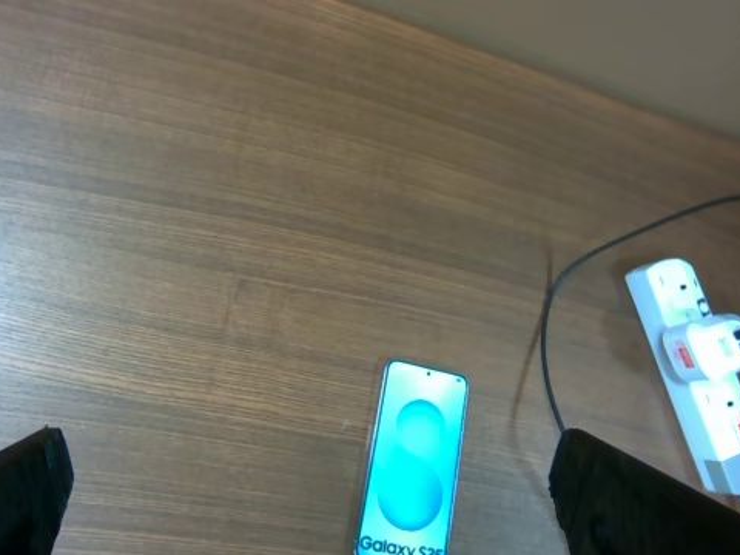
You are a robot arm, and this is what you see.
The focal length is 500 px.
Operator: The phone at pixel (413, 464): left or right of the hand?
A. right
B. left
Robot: A
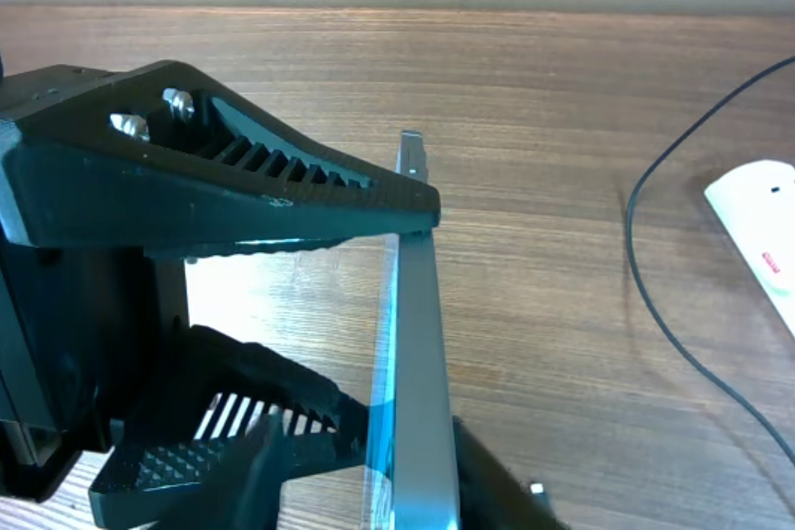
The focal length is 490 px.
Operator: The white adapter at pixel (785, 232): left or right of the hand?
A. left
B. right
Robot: B
